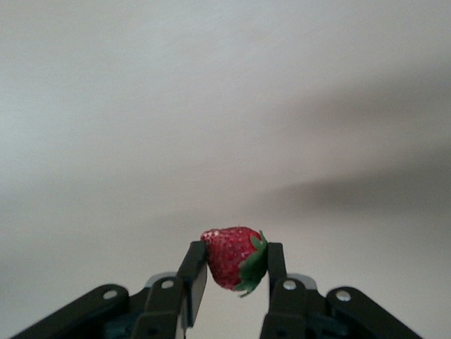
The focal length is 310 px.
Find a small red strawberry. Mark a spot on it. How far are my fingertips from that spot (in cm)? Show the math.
Where the fingertips would meet: at (238, 260), depth ≈ 16.4 cm
Small red strawberry: at (236, 248), depth ≈ 15.1 cm
Forward = object depth − fingertip depth = 15.1 − 16.4 = -1.3 cm
Right of the fingertips ≈ 0.0 cm
Down from the fingertips ≈ -1.0 cm
Straight-line distance = √(forward² + right² + down²) = √((-1.3)² + 0.0² + (-1.0)²) = 1.6 cm
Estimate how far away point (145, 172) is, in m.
0.28
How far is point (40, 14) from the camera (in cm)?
26.2
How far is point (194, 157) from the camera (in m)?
0.27
